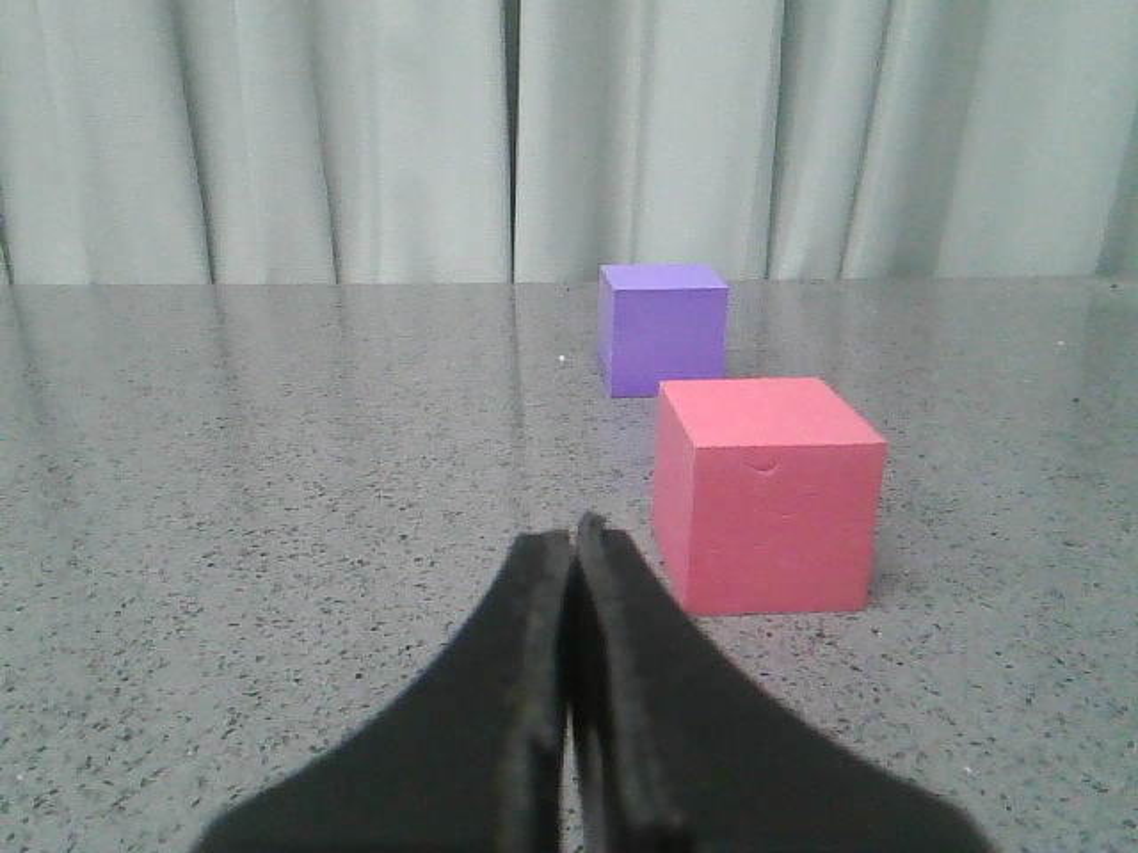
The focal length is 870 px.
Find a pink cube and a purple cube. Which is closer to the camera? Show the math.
Pink cube: at (769, 462), depth: about 26.5 cm
Purple cube: at (662, 310), depth: about 45.2 cm
Comparison: 26.5 < 45.2
Answer: pink cube
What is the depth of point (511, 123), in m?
0.701
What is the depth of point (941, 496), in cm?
36.2
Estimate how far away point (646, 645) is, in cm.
8.6
